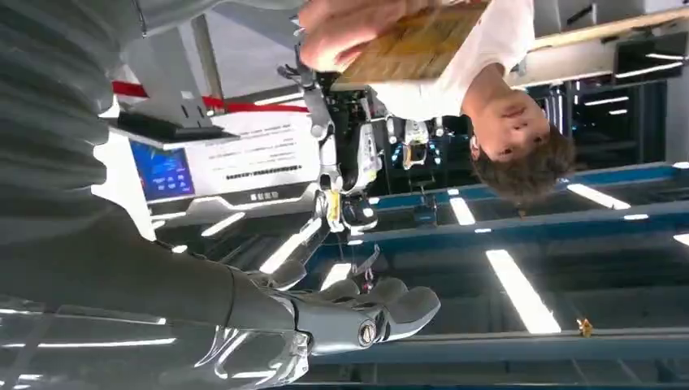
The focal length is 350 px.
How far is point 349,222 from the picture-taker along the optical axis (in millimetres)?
2023

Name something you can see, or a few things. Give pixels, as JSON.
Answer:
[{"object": "card", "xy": [415, 45]}]

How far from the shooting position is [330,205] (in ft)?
6.42

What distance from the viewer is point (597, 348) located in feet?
6.68

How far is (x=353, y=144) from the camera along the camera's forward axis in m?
1.92

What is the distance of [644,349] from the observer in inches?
78.02
